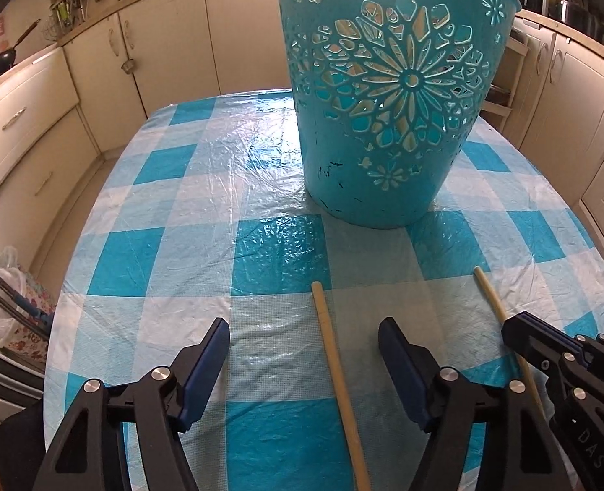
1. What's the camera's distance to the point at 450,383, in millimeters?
Looks like 64 mm.
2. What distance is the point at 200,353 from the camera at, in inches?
3.3 in or so.
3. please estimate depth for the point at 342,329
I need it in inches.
Estimated at 4.8 in.
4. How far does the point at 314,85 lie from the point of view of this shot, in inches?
4.1 in, roughly.
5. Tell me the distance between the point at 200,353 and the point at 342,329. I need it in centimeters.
6.9 cm or so.
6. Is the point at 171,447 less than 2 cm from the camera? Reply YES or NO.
NO.
